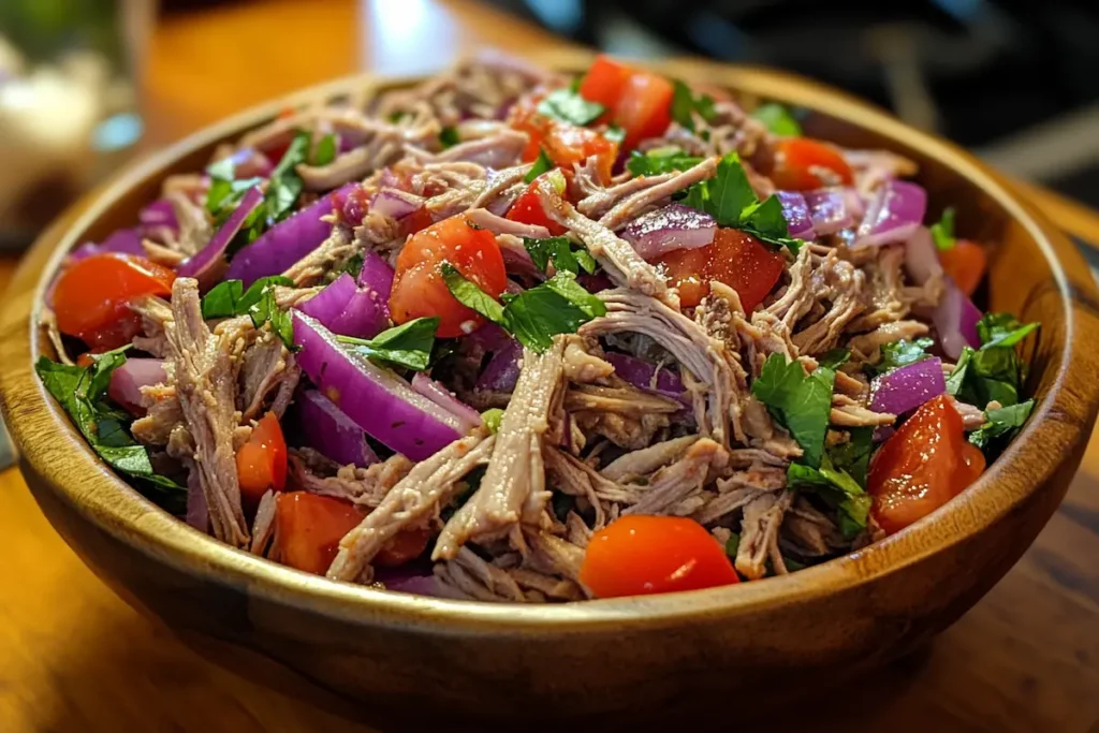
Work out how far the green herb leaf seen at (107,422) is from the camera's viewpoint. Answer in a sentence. Relative to the camera, the green herb leaf seen at (107,422) sits at a depth of 39.0 cm.
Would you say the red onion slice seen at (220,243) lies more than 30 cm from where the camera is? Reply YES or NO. YES.
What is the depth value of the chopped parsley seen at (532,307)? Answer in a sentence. The camera's distance to the chopped parsley seen at (532,307) comes out to 37.1 cm.
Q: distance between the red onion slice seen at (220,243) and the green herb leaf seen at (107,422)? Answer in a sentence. Taking depth into account, the red onion slice seen at (220,243) and the green herb leaf seen at (107,422) are 6.0 cm apart.
